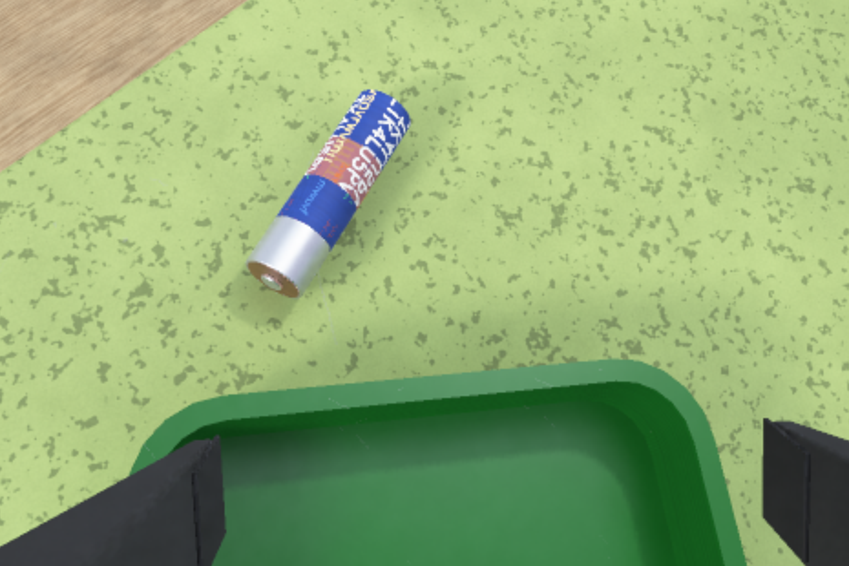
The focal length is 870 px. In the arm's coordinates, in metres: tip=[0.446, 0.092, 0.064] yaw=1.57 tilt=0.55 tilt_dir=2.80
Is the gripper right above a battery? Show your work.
Battery: pixel (329, 194)
Going straight down, the gripper lands at: (383, 525)
Gap right in the picture ~ -0.016 m
Gap up in the picture ~ 0.087 m
Picture right, in the arm's axes = (cos(yaw), sin(yaw)) = (cos(1.57), sin(1.57)) = (0.001, 1.000)
Picture up, in the arm's axes = (-sin(yaw), cos(yaw)) = (-1.000, 0.001)
Move = gap right * picture right + gap up * picture up = -0.016 * (0.001, 1.000) + 0.087 * (-1.000, 0.001) = (-0.087, -0.016) m
Target = tip + move = (0.446, 0.092) + (-0.087, -0.016) = (0.359, 0.076) m
Distance to move = sqrt((-0.087)**2 + (-0.016)**2) = 0.088 m
Lined up (within 0.02 m)? 0.088 >= 0.02, so no
